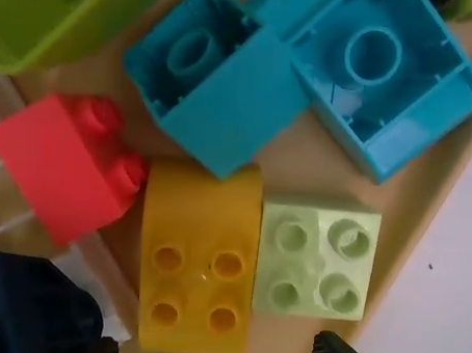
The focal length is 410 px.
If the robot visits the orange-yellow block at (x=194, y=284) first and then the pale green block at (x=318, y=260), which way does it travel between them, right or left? Right.
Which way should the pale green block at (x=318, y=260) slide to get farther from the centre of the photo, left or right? Right.
